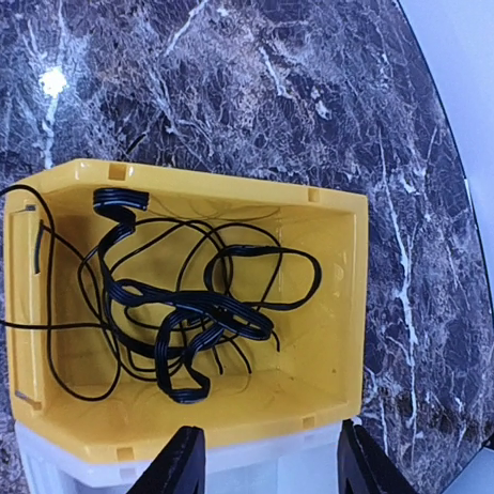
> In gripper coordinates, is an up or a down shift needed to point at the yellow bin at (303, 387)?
Down
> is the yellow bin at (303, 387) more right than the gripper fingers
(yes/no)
Yes
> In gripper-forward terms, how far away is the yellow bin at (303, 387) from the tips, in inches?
~3.4 in
